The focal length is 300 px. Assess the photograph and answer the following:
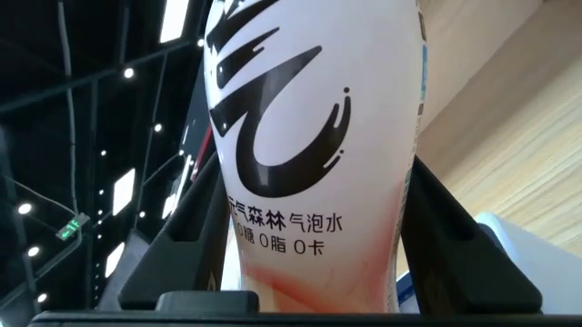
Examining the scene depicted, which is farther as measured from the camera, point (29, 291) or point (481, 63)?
point (29, 291)

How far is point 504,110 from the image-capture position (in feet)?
0.98

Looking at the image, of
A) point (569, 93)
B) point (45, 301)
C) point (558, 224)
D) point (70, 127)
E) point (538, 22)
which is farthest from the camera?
point (45, 301)

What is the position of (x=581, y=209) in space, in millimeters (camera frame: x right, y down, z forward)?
(179, 28, 181)

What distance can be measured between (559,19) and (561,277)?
12.15 inches

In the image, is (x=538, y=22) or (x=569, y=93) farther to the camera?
(x=538, y=22)

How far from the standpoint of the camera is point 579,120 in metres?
0.21

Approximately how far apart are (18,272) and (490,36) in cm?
420.8

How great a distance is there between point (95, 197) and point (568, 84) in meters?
4.20

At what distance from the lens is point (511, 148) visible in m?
0.26

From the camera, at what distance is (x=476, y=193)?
275 mm

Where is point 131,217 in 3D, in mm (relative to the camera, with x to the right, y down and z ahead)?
(-2316, 790, 4346)

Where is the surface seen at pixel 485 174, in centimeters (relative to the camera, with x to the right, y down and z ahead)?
(18.4, 1.0, 27.7)

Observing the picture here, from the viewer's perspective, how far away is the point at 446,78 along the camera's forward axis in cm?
39.3

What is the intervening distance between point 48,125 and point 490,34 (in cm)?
334.8

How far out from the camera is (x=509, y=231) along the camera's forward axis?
130mm

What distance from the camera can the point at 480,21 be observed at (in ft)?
1.13

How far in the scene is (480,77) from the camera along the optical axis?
0.37 m

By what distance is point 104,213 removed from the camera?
12.418ft

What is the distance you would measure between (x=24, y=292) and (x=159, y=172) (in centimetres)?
200.0

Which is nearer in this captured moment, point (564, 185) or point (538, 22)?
point (564, 185)

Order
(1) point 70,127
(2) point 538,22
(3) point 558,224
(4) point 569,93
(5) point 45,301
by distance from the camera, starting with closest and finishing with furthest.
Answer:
(3) point 558,224 → (4) point 569,93 → (2) point 538,22 → (1) point 70,127 → (5) point 45,301

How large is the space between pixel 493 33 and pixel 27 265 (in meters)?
4.22
